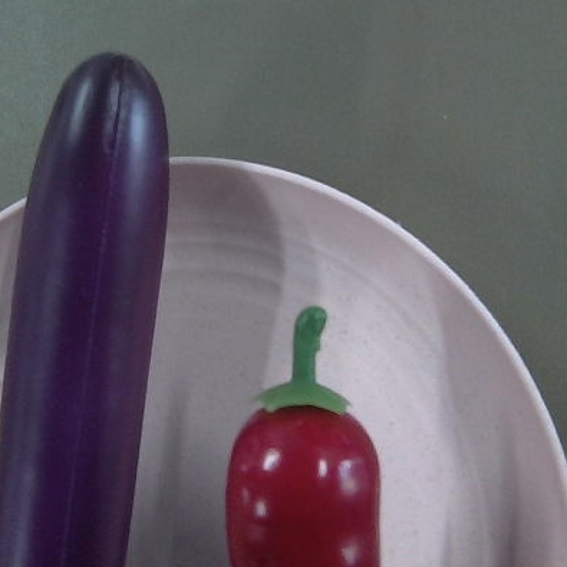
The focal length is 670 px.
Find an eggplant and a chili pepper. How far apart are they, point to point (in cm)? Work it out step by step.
Eggplant: at (95, 211), depth ≈ 16.9 cm
Chili pepper: at (303, 494), depth ≈ 15.2 cm
Gap across the image ≈ 8.3 cm
Depth gap = 16.9 − 15.2 = 1.7 cm
Distance = √(gap across the image² + depth gap²) = √(8.3² + 1.7²) = 8.5 cm
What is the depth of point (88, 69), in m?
0.174
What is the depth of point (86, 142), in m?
0.169
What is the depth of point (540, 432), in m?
0.177
